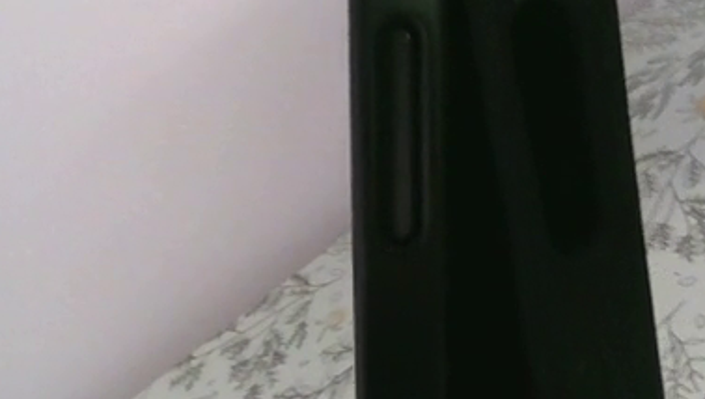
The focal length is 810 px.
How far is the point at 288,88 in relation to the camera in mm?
414

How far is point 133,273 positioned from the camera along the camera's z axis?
0.435 meters

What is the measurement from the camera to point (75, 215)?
40.3cm

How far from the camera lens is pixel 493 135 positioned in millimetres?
62

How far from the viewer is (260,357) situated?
43.9cm

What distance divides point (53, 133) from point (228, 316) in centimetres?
15.7

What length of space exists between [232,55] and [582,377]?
34.6 cm

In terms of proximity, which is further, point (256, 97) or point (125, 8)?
point (256, 97)

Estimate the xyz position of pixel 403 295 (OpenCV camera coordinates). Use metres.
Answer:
(0.004, 0.007, 0.063)

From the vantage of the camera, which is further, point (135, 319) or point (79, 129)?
point (135, 319)

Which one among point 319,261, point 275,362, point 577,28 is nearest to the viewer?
point 577,28

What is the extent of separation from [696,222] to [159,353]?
30.0cm

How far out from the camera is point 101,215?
409mm

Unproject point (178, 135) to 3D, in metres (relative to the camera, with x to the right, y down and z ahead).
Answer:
(-0.086, -0.032, 0.402)

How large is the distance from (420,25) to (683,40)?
0.426 meters

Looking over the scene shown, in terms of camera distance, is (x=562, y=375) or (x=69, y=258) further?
(x=69, y=258)

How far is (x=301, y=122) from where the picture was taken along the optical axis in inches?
16.86

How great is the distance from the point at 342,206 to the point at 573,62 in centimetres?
41.0

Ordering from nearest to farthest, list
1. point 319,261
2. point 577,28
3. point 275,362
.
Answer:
point 577,28, point 275,362, point 319,261

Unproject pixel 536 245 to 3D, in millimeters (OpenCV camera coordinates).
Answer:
(14, 4, 63)

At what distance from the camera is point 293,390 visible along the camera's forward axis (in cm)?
41.5

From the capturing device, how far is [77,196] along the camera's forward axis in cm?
39.8

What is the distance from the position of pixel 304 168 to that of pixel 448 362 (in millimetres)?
383
